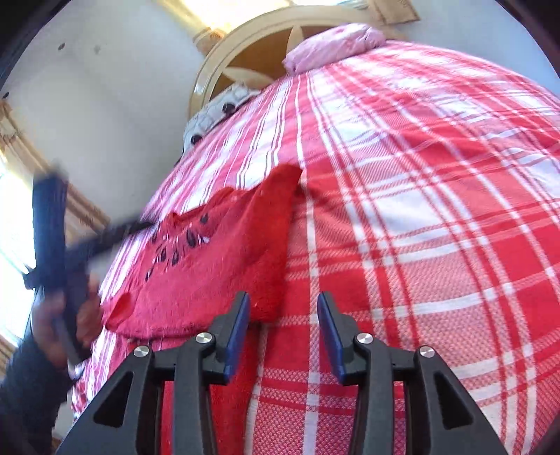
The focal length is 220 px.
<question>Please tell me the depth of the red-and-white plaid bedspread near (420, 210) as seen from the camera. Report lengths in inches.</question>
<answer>5.5 in</answer>
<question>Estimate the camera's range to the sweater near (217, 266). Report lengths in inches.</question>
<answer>8.0 in</answer>
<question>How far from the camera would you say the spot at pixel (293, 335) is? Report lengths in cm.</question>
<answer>13.5 cm</answer>
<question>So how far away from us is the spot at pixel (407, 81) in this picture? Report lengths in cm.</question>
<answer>28.0 cm</answer>
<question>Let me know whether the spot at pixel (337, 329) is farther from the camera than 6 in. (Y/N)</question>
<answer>N</answer>
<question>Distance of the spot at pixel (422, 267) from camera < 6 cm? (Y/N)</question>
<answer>N</answer>
